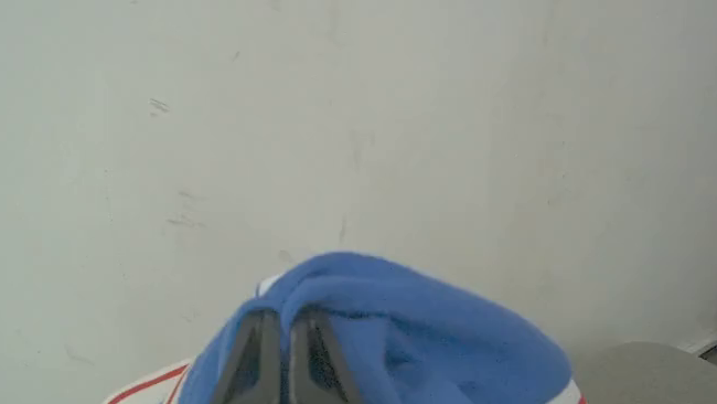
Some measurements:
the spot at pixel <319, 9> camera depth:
42.0 cm
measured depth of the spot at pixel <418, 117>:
51.1 cm
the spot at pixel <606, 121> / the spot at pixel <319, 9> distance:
40.0 cm
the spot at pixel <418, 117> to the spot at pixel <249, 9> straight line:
18.5 cm
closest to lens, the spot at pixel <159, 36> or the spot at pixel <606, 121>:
the spot at pixel <159, 36>
